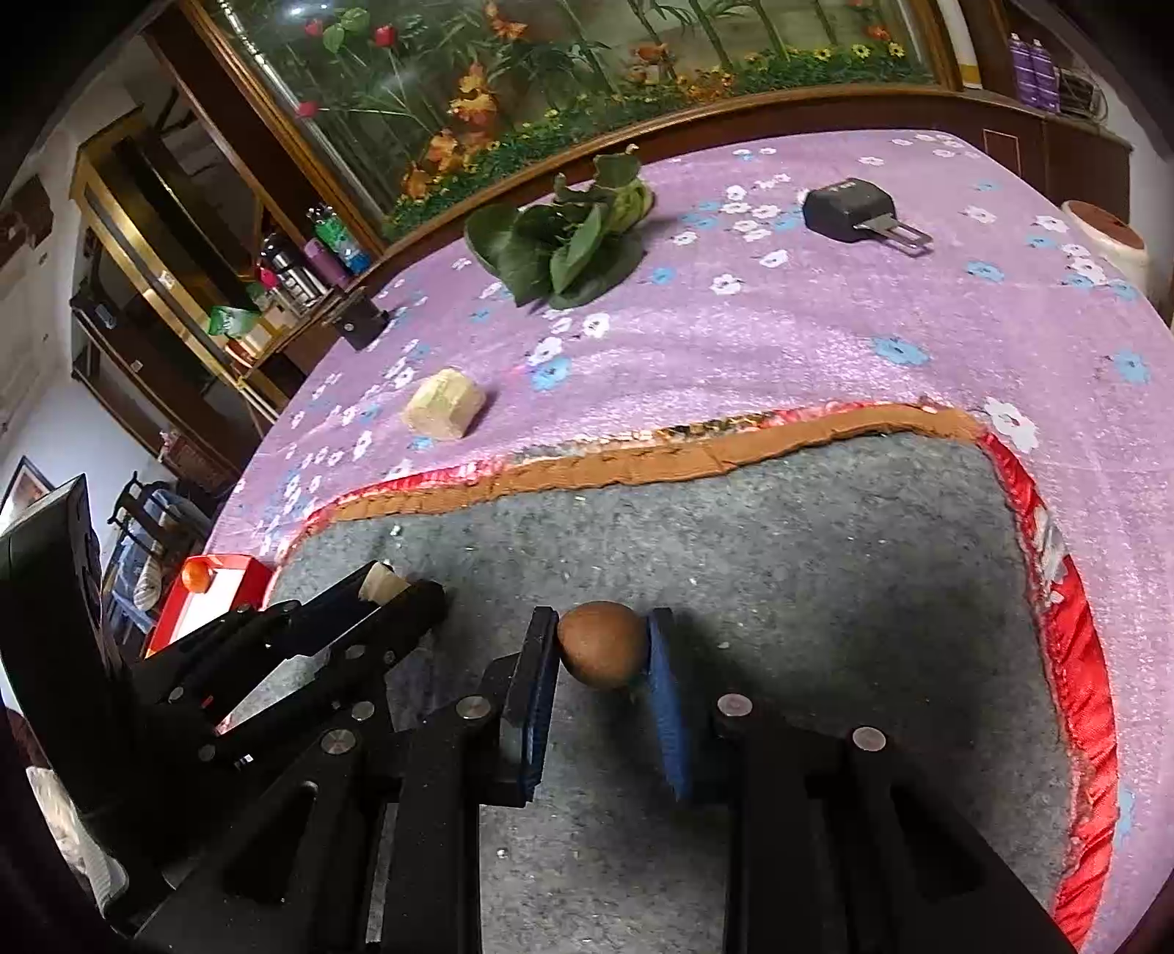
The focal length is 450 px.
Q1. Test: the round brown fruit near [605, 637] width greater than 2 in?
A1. No.

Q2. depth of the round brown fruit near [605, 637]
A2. 4.1 in or so.

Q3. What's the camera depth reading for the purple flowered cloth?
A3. 7.9 in or so.

